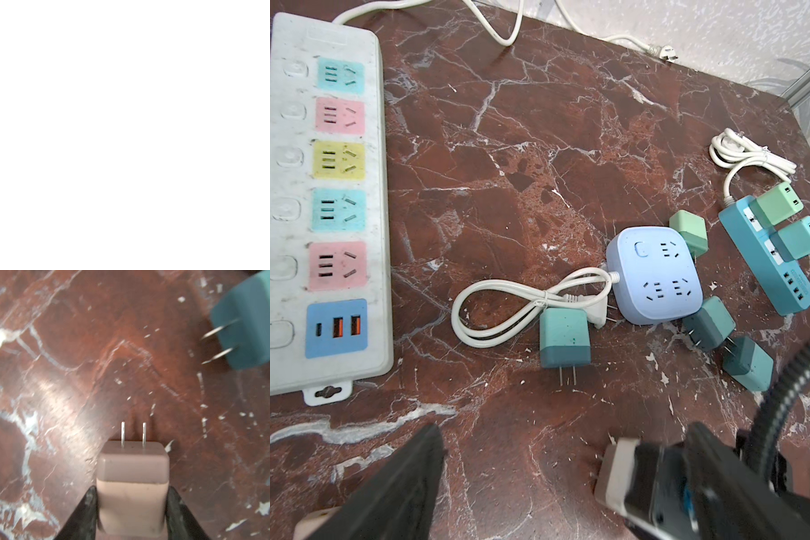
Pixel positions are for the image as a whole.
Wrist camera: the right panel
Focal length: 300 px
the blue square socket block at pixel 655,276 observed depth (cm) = 31
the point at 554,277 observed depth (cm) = 31
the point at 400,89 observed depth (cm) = 33
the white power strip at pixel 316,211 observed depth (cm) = 24
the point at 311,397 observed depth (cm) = 22
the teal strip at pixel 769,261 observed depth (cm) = 38
